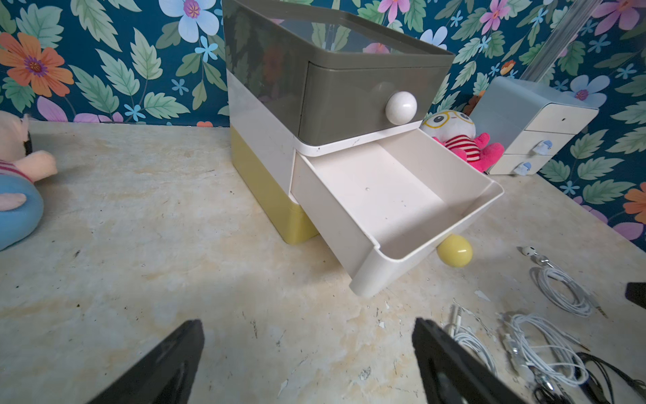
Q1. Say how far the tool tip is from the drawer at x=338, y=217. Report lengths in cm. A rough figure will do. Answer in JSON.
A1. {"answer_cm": 10}

